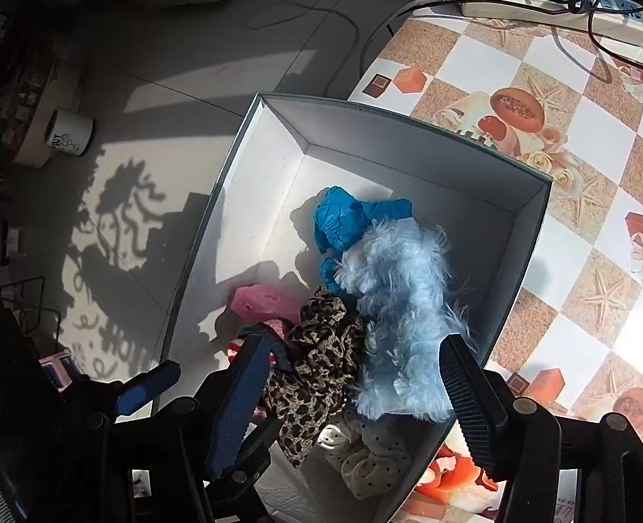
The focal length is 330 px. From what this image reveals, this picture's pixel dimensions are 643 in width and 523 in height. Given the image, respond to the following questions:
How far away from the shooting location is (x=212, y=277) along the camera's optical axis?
25.4 cm

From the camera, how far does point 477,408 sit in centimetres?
7.6

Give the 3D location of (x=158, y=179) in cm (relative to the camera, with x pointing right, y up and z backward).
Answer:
(-65.2, 31.6, -117.7)

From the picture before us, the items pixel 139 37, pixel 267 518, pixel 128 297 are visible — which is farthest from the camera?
pixel 139 37

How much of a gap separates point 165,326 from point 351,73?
1.071 m

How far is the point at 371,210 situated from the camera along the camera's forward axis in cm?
24.9

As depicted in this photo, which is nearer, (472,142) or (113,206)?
(472,142)

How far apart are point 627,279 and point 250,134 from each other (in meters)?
0.328

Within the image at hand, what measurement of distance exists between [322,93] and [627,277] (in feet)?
3.038

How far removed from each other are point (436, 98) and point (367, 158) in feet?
0.284

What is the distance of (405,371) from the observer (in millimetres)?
168

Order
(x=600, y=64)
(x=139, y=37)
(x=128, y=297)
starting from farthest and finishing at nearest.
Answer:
(x=139, y=37)
(x=128, y=297)
(x=600, y=64)

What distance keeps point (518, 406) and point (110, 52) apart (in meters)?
2.449

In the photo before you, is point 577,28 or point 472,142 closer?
point 472,142

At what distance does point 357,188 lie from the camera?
0.924 feet

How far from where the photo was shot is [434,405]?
0.161 m

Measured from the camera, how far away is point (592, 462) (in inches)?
1.97

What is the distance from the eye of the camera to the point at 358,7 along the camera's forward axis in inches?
34.56

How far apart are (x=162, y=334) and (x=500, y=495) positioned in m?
1.218

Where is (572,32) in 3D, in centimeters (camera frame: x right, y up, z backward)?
(24.9, 23.6, -20.2)

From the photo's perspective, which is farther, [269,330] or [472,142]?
[269,330]

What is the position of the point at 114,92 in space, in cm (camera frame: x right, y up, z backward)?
(-117.6, 91.2, -140.3)

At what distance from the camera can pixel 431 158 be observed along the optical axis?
0.210m
